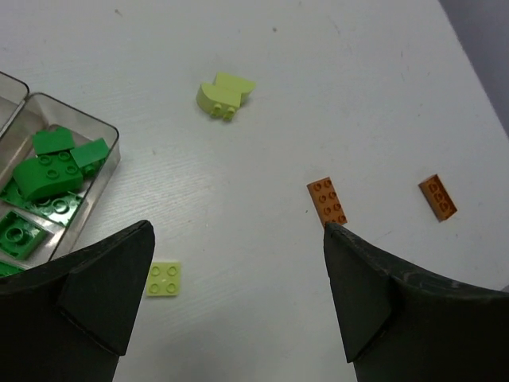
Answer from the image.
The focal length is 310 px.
Gripper's leading side when heading for the dark green lego @ <48, 142>, camera view: right or left?
Answer: left
A person stands in front of the camera, facing it. Which of their hands, right or left, is farther from the square lime lego @ <163, 282>?
Answer: left
Reading the image line by line, starting at the top like a page of text, which of the dark green lego @ <48, 142> or the square lime lego @ <163, 282> comes later?
Answer: the square lime lego
For someone standing across from the camera and looking straight back at it, is the dark green lego @ <48, 142> to the right or left of the square lime lego @ <163, 282>?
Answer: right
